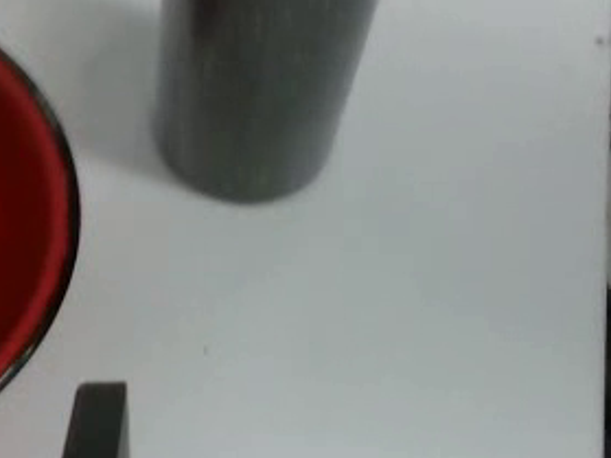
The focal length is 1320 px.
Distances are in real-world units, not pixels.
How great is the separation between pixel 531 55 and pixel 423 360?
0.129 meters

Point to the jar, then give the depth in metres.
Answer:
[257,31], 0.362 metres

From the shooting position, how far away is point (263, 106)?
1.288 feet

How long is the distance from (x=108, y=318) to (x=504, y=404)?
0.129 meters

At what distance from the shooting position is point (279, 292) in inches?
17.03

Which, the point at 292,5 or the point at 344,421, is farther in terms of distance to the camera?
the point at 344,421

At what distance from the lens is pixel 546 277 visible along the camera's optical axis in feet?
1.468

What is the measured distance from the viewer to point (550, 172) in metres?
0.467

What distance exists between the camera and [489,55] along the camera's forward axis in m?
0.487

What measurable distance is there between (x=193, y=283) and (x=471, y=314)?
91 mm

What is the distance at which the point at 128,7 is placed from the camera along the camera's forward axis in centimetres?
47.7

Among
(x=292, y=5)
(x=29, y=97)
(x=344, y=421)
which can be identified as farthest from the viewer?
(x=344, y=421)

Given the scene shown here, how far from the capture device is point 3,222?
0.405m

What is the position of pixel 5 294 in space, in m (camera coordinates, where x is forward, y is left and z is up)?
(0.393, 0.090, -0.020)

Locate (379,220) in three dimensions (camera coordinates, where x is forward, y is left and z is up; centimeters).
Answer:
(45.0, -2.5, 0.3)

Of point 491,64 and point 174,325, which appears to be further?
point 491,64

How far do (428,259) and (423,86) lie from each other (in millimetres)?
69

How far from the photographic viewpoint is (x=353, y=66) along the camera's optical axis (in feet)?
1.314
